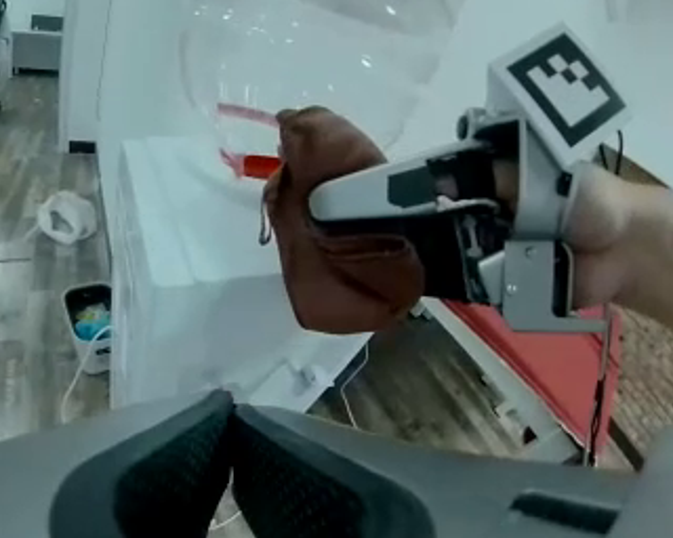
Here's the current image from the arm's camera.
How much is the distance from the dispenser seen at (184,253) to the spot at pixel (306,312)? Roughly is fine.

approx. 4 inches

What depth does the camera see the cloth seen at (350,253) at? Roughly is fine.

approx. 8 inches

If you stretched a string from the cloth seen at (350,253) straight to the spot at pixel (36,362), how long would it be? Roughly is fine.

approx. 42 inches

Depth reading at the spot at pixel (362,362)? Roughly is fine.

approx. 55 inches

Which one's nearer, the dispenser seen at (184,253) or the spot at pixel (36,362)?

the dispenser seen at (184,253)

